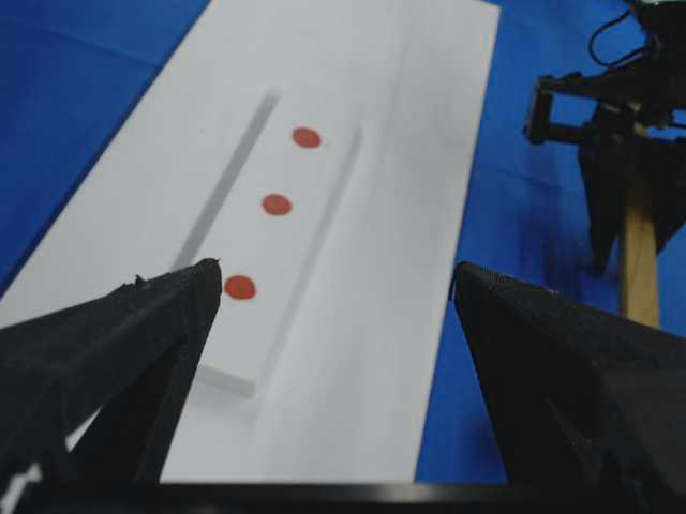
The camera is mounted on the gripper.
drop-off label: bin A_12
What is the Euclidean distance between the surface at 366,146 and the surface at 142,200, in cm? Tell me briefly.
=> It's about 15.2 cm.
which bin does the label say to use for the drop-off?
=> the label says to use bin A_12.
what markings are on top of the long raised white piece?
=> it has round red dots in a row along it.
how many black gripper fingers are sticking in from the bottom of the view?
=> two
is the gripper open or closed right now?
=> it's open
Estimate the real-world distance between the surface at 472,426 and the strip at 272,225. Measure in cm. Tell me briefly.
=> They're about 15.3 cm apart.
